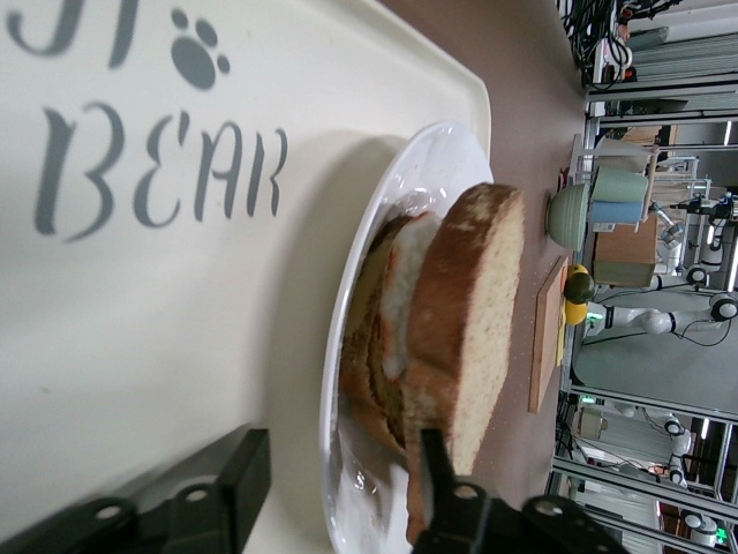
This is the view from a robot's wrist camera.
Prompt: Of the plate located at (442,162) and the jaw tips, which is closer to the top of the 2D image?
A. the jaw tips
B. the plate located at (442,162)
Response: B

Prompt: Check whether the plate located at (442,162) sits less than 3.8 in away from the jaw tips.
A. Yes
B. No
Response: B

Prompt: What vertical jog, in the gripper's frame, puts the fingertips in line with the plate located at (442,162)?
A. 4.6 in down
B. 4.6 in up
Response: B

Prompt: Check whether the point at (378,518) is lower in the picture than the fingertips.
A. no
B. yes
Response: B

